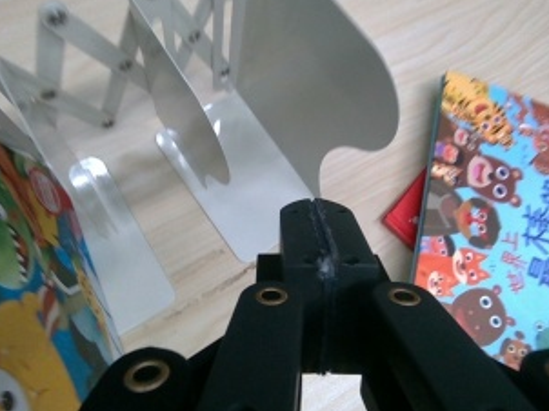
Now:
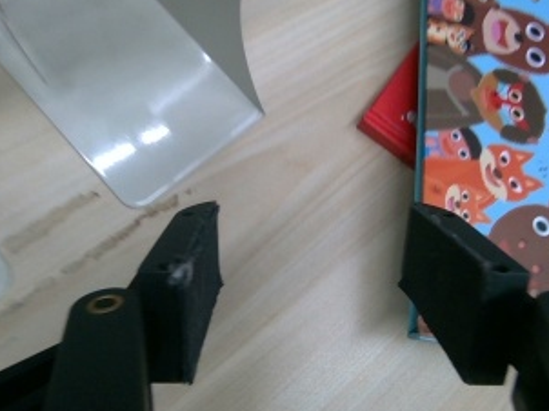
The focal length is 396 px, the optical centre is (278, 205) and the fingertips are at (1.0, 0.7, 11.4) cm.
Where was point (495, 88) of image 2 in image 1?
[469, 210]
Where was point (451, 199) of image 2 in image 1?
[432, 279]
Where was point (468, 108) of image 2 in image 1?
[450, 222]
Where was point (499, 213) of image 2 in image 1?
[459, 291]
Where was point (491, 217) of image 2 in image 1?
[455, 293]
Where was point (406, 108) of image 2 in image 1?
[413, 214]
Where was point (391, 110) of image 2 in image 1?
[403, 214]
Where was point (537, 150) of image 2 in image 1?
[490, 253]
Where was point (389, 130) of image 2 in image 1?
[400, 227]
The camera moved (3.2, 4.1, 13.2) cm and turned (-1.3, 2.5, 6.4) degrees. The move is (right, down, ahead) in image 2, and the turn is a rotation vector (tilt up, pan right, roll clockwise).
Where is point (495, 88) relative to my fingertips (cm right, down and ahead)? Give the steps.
In image 1: (469, 210)
Lens distortion: small
With the camera's turn undone = (469, 210) rotated by (1.3, -2.5, -6.4) degrees = (447, 181)
Disparity in y = 181 - 88 = 93 px
Pixels from centre = 181 - 205 = -24 px
Depth = (focal length * move down - pixels from centre * move ahead) / disparity = (396 * 4.1 - (-24) * 13.2) / 93 = (1623.6 - (-316.8)) / 93 = 1940.4 / 93 = 20.9 cm
Right of the camera ≈ 11.6 cm
Down from the camera ≈ -6.3 cm
Offset = (right, down, depth) - fingertips = (11.6, -6.3, 20.9) - (1.0, 0.7, 11.4) = (10.6, -7.0, 9.5) cm
Would the fingertips close on that exact spot? no
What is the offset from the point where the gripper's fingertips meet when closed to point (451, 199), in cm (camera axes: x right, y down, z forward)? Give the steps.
In image 1: (432, 279)
Lens distortion: small
With the camera's turn undone = (432, 279) rotated by (1.3, -2.5, -6.4) degrees = (419, 252)
Disparity in y = 252 - 199 = 53 px
Pixels from centre = 252 - 205 = 47 px
Depth = (focal length * move down - pixels from centre * move ahead) / disparity = (396 * 4.1 - 47 * 13.2) / 53 = (1623.6 - 620.4) / 53 = 1003.2 / 53 = 18.9 cm
Right of the camera = (x - centre x) * depth / focal length = (451 - 278) * 18.9 / 396 = 8.3 cm
Down from the camera = (y - centre y) * depth / focal length = (199 - 205) * 18.9 / 396 = -0.3 cm
Offset = (right, down, depth) - fingertips = (8.3, -0.3, 18.9) - (1.0, 0.7, 11.4) = (7.3, -1.0, 7.5) cm
Would the fingertips close on that exact spot? no
